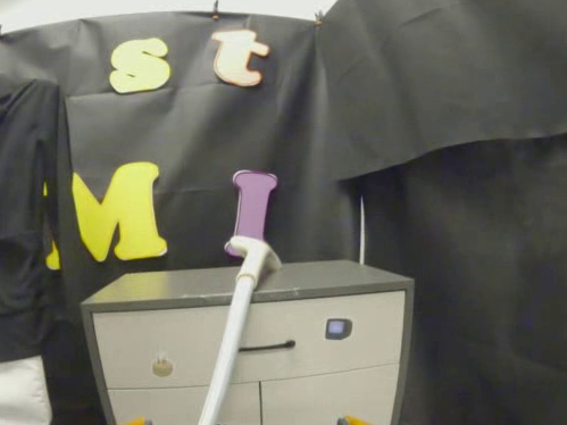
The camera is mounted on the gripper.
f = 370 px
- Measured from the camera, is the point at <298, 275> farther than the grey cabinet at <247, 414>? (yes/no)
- yes
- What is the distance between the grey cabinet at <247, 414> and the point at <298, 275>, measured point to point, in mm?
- 285 mm
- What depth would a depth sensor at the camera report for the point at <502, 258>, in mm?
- 637 mm
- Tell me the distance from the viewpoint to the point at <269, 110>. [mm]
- 1152 mm
